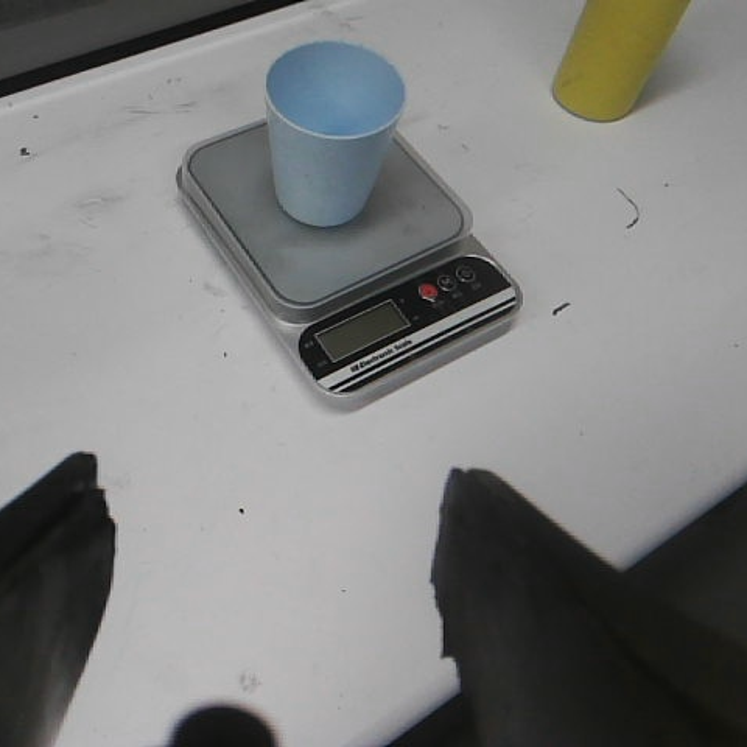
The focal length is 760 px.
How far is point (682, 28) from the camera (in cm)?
65.6
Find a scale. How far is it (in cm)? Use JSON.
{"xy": [375, 299], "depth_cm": 45.2}
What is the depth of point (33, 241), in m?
0.489
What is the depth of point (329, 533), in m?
0.394
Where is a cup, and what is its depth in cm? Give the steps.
Position in the image: (335, 92)
Edges: (335, 41), (335, 224)
Apparent size = 224 - 41 = 183 px
Actual size ≈ 10.0 cm
Distance from the camera = focal length × actual size / apparent size = 760 × 10.0 / 183 = 41.5 cm
